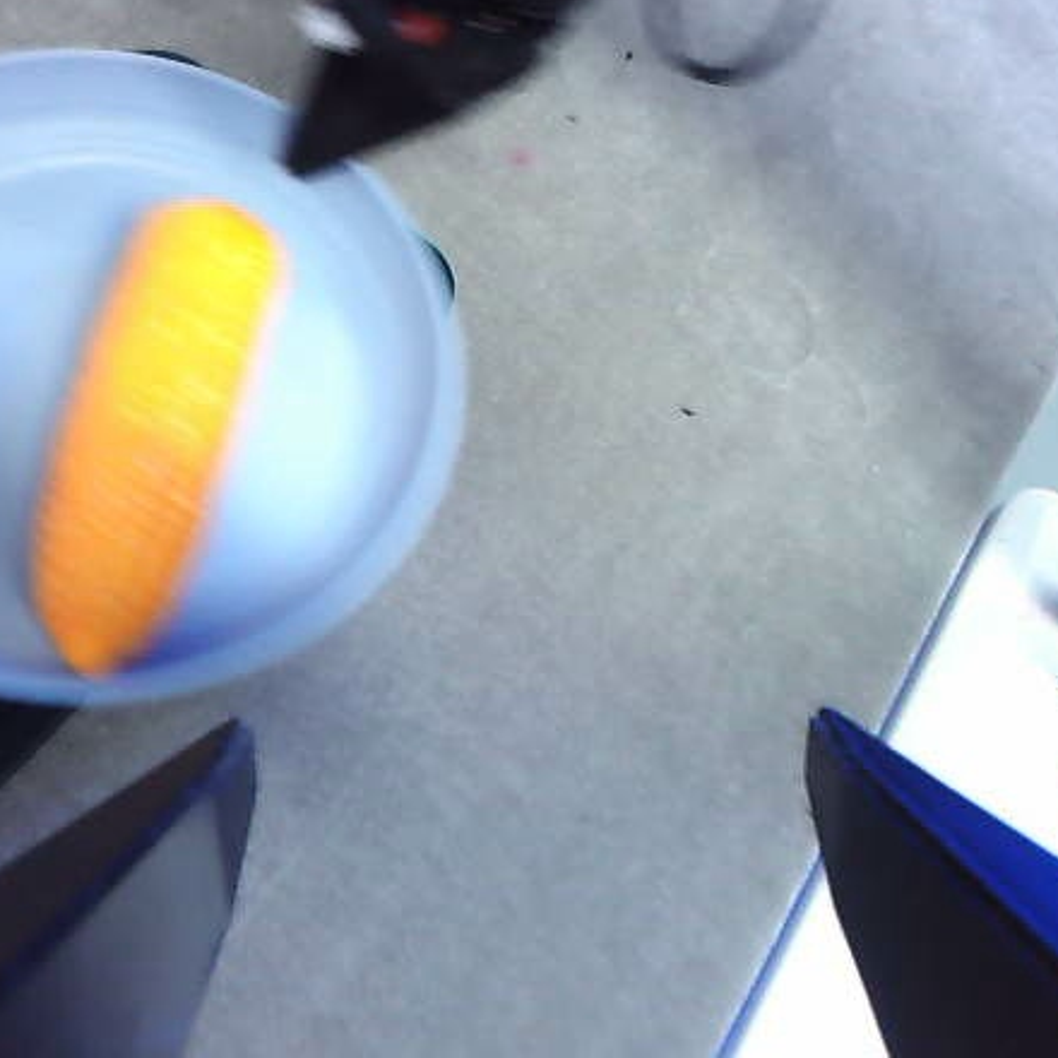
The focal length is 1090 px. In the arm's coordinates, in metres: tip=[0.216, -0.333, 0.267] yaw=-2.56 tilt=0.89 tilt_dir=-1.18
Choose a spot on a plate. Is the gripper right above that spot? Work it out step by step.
Plate: pixel (359, 482)
Spot straight below the gripper: (355, 965)
Offset right in the image ~ -0.013 m
Offset up in the image ~ 0.144 m
Image right, in the arm's axes = (cos(yaw), sin(yaw)) = (cos(-2.56), sin(-2.56)) = (-0.836, -0.549)
Image up, in the arm's axes = (-sin(yaw), cos(yaw)) = (0.549, -0.836)
Move = offset right * image right + offset up * image up = -0.013 * (-0.836, -0.549) + 0.144 * (0.549, -0.836) = (0.090, -0.113) m
Target = tip + move = (0.216, -0.333) + (0.090, -0.113) = (0.306, -0.446) m
Length of the move = sqrt(0.090**2 + (-0.113)**2) = 0.144 m
Lined up (within 0.02 m)? 0.144 >= 0.02, so no
